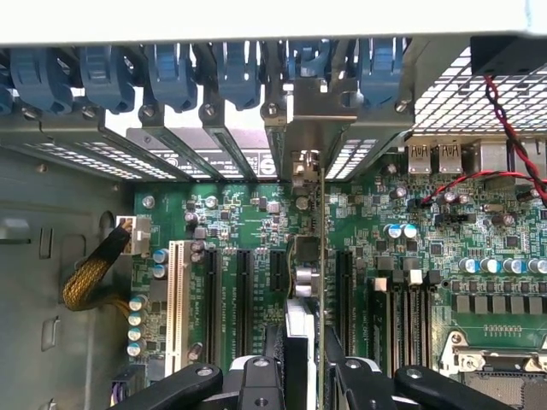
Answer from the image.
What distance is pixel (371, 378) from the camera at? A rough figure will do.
0.10 meters
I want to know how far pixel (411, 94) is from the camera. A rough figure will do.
0.11 meters
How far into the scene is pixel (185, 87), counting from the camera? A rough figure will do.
0.10 meters
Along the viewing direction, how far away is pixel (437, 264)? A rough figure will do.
0.21 meters
